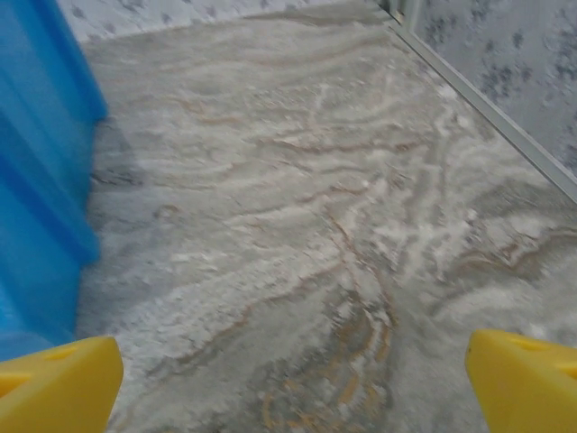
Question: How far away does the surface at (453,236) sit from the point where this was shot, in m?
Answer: Around 0.193 metres

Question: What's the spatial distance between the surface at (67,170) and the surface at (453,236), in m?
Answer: Around 0.219 metres

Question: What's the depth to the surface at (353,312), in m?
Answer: Around 0.168 metres

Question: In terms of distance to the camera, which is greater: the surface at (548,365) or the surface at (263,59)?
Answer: The surface at (263,59)

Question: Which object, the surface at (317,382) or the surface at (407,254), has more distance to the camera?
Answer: The surface at (407,254)

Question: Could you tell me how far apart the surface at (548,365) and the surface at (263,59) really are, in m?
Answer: Around 0.318 metres

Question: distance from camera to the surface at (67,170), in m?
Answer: Around 0.197 metres

